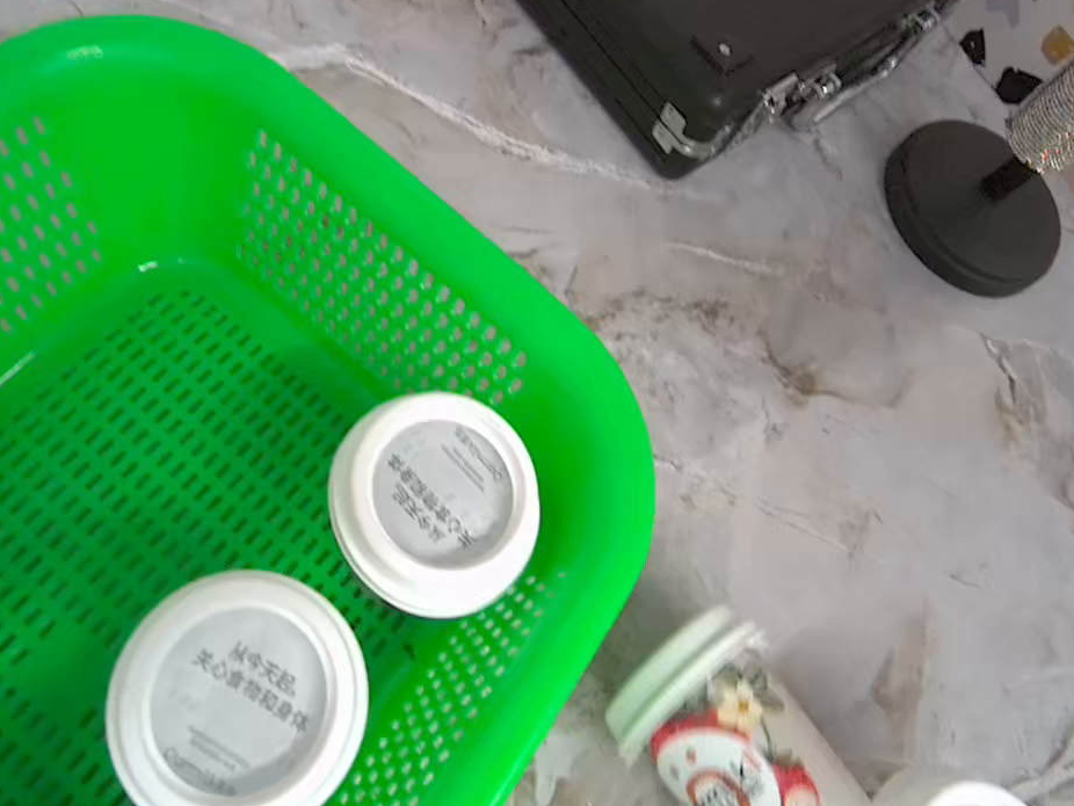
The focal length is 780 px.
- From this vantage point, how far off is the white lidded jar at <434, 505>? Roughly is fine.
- 26 centimeters
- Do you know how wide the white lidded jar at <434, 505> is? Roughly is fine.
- 7 centimeters
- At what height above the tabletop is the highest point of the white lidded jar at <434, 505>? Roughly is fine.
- 9 centimeters
